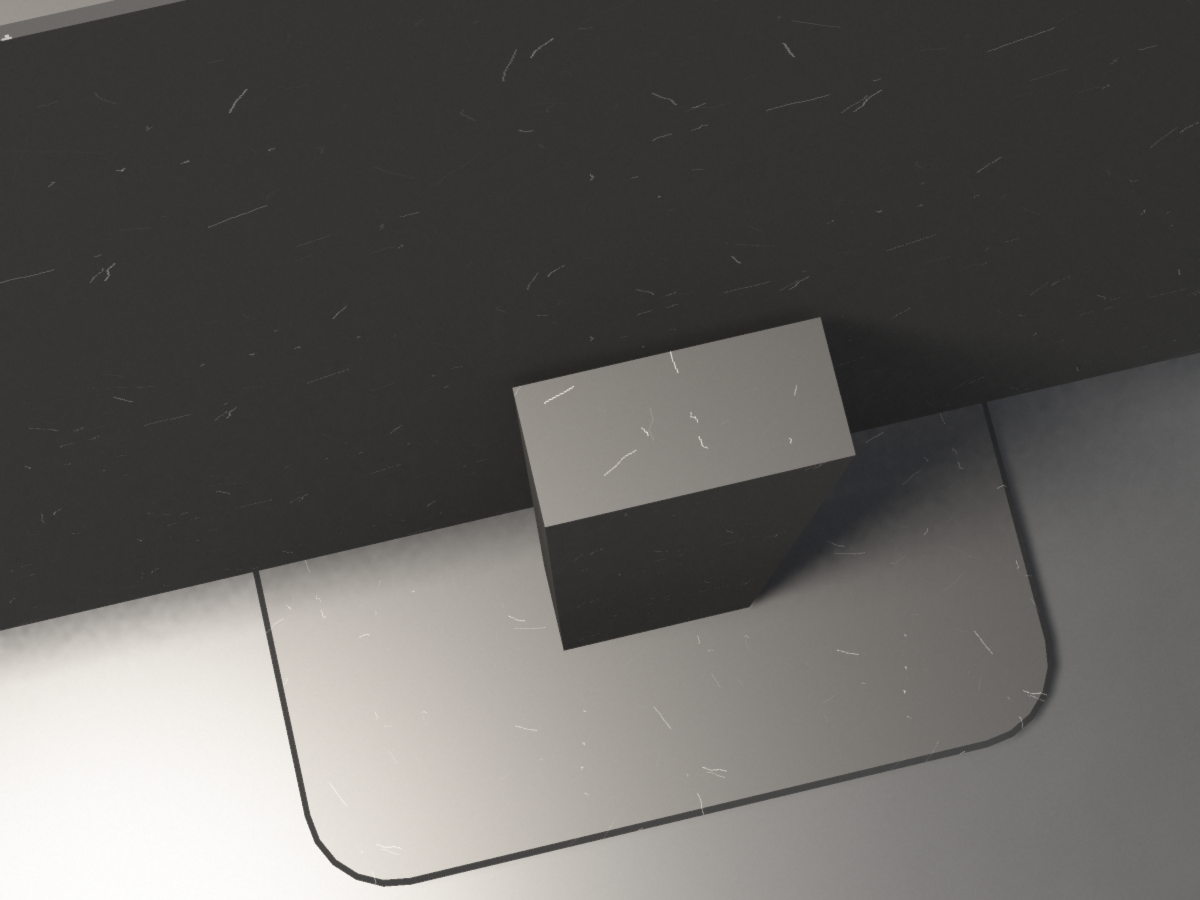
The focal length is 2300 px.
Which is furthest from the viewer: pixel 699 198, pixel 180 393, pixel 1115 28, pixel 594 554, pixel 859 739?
pixel 859 739

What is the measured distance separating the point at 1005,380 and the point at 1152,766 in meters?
0.184

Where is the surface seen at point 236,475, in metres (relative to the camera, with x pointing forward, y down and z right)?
(0.426, 0.005, -0.067)

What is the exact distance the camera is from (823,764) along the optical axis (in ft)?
2.150

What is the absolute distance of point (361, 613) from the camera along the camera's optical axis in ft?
2.172

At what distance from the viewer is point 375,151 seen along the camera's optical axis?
0.843 ft

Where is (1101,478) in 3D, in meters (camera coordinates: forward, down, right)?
(0.679, 0.008, 0.148)

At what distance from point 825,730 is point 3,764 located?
0.237m

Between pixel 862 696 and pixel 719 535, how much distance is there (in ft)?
0.672

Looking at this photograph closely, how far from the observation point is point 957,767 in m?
0.665

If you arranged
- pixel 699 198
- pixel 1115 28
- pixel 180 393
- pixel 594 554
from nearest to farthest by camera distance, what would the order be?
1. pixel 1115 28
2. pixel 699 198
3. pixel 180 393
4. pixel 594 554

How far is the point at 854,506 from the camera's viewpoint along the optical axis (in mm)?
668

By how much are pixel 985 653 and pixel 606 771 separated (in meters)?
0.114

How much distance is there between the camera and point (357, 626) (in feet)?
2.170

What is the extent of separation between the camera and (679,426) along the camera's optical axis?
39.7cm

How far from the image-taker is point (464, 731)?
65.6 centimetres

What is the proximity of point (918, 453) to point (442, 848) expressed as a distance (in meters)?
0.178

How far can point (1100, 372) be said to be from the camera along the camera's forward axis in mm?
554

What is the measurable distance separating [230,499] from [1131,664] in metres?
0.322

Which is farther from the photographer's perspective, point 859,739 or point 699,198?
point 859,739

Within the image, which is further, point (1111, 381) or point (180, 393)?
point (1111, 381)

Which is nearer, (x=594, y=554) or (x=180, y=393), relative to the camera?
(x=180, y=393)

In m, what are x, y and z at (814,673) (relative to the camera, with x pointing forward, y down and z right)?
(0.660, 0.064, 0.062)
